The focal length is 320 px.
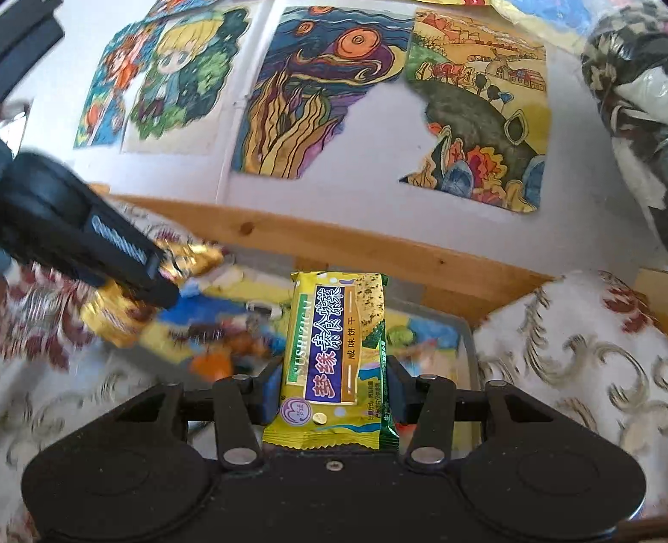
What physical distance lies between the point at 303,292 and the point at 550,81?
0.61m

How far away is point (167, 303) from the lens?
14.9cm

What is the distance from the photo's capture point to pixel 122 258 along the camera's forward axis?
0.392 ft

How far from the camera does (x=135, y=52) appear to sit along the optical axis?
55.6cm

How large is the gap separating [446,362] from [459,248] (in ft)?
0.84

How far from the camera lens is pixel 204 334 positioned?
0.30 meters

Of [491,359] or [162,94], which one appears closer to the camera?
[491,359]

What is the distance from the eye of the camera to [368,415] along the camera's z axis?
0.12 meters

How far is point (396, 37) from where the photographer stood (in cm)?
46.0

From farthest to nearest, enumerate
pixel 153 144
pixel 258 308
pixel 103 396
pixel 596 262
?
1. pixel 153 144
2. pixel 596 262
3. pixel 258 308
4. pixel 103 396

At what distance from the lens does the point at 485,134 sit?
45.5cm

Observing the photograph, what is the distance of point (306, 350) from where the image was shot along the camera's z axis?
0.14 m

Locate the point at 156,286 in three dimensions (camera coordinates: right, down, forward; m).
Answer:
(-0.087, 0.007, 0.139)

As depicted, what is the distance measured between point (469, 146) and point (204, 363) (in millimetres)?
488

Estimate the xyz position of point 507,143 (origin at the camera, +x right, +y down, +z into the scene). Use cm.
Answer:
(29.0, -21.8, 45.0)

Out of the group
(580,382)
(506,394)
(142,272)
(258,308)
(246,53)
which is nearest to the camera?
(506,394)

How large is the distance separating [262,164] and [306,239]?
178 mm

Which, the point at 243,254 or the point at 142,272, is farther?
the point at 243,254

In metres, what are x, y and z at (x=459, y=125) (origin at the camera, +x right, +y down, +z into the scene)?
(0.207, -0.244, 0.461)

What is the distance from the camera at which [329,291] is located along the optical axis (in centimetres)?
16.3

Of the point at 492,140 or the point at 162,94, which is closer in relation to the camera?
the point at 492,140

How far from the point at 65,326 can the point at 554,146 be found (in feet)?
2.44

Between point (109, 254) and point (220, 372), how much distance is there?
5.54 inches
